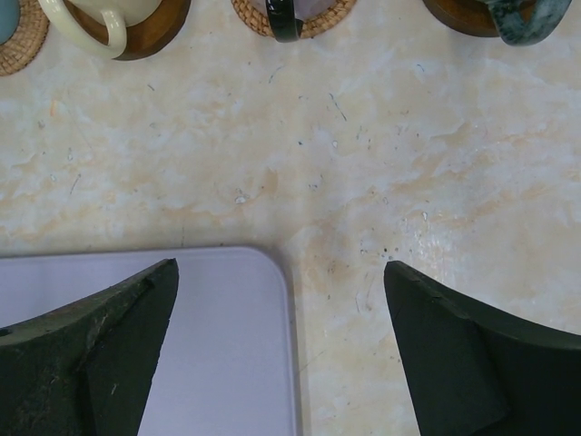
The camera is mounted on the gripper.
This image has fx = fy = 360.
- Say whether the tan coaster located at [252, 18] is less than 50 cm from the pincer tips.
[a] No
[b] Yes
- [b] Yes
